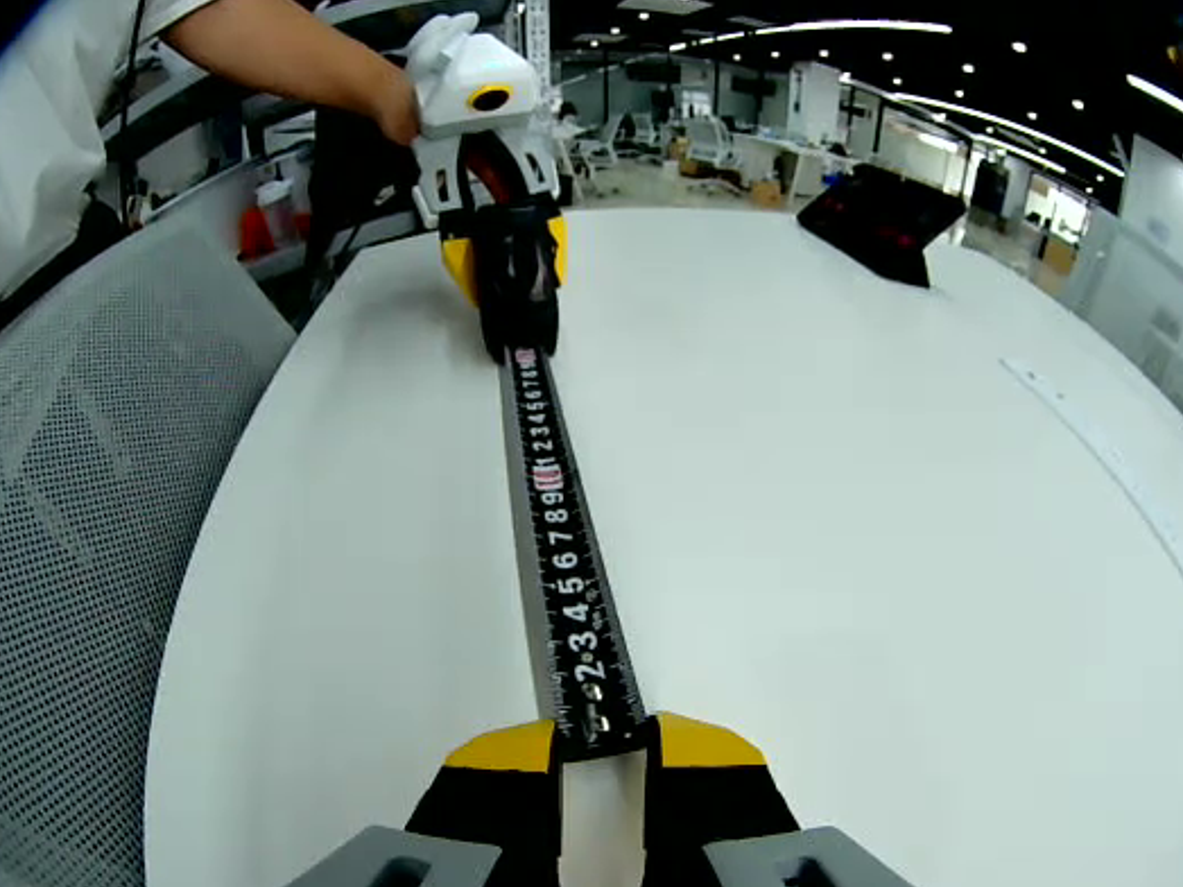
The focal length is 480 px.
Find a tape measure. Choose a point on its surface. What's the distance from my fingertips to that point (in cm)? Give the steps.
Where the fingertips would meet: at (619, 700), depth ≈ 12.5 cm
Tape measure: at (582, 657), depth ≈ 12.6 cm
Forward = object depth − fingertip depth = 12.6 − 12.5 = 0.1 cm
Right of the fingertips ≈ -1.0 cm
Down from the fingertips ≈ -1.3 cm
Straight-line distance = √(forward² + right² + down²) = √(0.1² + (-1.0)² + (-1.3)²) = 1.6 cm
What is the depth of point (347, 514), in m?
0.180
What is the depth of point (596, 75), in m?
3.845
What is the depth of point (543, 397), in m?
0.219
